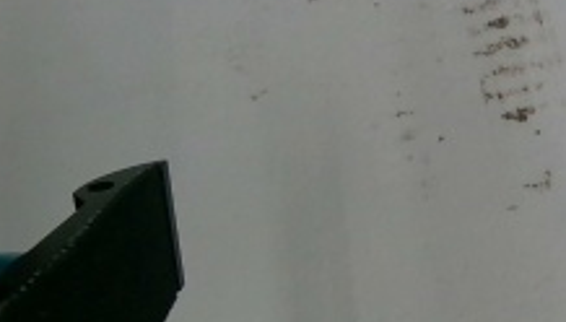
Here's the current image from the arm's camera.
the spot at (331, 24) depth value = 257 millimeters
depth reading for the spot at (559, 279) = 237 millimeters
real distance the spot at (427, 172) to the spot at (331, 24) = 80 millimeters
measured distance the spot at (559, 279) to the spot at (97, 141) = 208 millimeters
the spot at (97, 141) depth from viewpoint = 249 millimeters
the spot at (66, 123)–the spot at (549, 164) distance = 211 millimeters
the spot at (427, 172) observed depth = 245 millimeters
